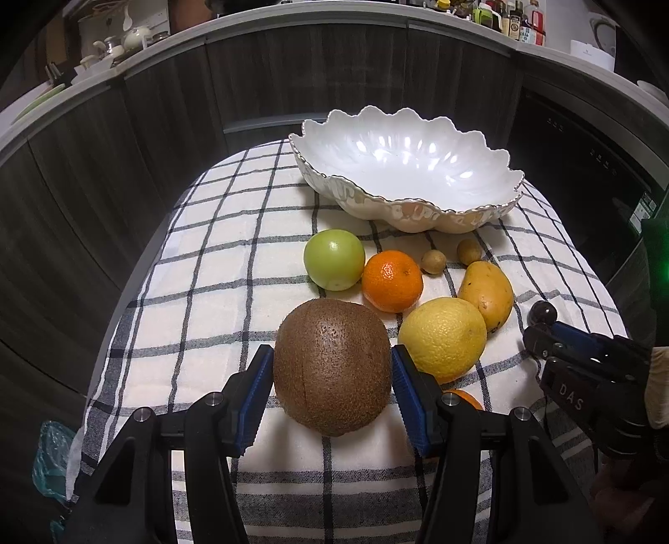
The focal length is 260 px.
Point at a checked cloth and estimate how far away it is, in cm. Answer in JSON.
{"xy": [224, 280], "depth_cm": 22.3}
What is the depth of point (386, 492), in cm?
11.7
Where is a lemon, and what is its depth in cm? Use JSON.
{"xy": [442, 335], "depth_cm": 13.2}
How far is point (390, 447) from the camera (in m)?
0.136
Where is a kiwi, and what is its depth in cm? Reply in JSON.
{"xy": [333, 346], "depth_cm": 9.8}
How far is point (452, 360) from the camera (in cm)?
12.9
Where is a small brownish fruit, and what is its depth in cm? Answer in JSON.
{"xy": [468, 248], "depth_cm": 22.0}
